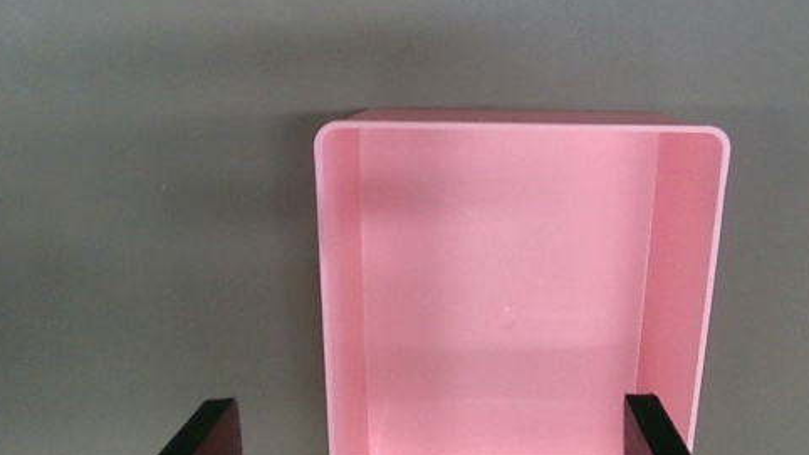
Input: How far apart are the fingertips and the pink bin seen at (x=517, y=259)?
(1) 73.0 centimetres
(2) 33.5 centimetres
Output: 2
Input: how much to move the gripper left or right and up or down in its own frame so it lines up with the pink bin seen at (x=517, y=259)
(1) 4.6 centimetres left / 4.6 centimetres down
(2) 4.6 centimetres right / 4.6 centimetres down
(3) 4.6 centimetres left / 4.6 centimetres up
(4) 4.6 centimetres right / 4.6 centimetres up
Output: 2
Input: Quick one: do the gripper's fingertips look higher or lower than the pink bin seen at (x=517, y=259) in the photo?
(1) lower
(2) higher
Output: 1
